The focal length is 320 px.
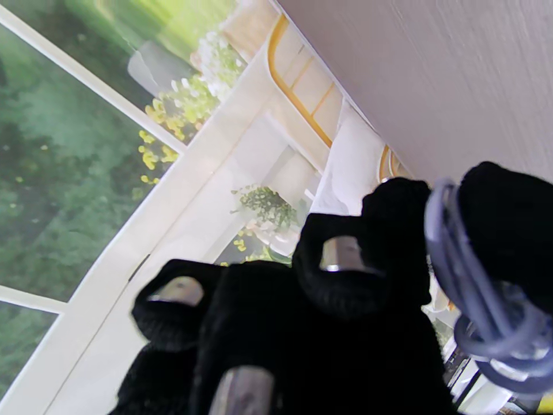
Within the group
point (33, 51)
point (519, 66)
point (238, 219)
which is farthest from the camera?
point (238, 219)

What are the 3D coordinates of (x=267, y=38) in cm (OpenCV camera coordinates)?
(-1.1, -20.7, 38.2)

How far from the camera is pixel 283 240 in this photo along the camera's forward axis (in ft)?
1.65

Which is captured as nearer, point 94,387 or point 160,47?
point 160,47

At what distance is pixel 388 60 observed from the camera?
319mm

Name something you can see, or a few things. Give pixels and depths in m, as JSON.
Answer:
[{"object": "bluish coil", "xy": [483, 311], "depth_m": 0.069}]

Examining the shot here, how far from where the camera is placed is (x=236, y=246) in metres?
0.46

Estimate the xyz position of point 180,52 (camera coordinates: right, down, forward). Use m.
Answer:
(-0.102, -0.163, 0.331)

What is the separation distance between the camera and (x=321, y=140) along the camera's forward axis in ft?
1.57

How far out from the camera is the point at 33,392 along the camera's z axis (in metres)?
0.35

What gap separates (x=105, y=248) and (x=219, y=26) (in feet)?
0.90

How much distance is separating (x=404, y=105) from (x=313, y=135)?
139 millimetres

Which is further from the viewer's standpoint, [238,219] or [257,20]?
[238,219]

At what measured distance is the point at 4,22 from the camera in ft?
0.82

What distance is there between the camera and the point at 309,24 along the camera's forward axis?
1.153 ft

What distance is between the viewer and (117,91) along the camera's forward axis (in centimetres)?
30.8

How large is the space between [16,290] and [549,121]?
513 mm

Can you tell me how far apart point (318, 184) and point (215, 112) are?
0.21m
